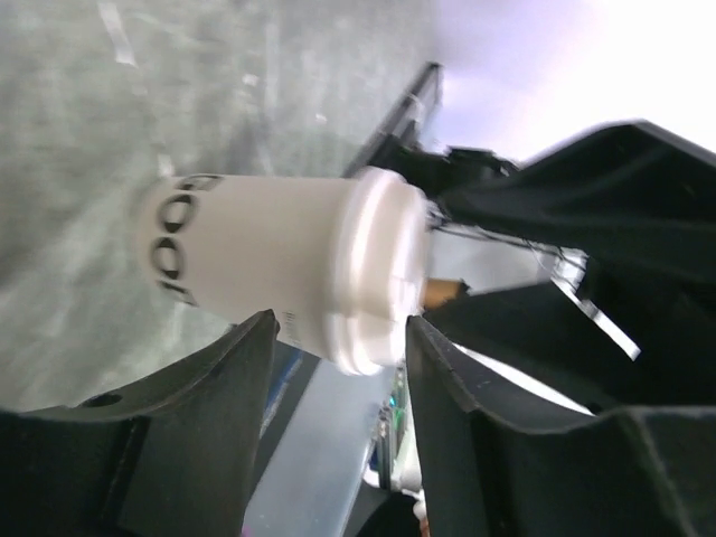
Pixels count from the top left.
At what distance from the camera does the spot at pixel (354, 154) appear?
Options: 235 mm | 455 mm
455 mm
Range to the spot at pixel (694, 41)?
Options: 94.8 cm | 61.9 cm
61.9 cm
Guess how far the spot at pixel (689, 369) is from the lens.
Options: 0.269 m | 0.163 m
0.163 m
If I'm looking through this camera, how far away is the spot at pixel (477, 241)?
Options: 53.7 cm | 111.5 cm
111.5 cm
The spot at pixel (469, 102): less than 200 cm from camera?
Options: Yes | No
Yes
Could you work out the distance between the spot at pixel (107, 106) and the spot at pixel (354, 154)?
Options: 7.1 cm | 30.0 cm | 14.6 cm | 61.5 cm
30.0 cm
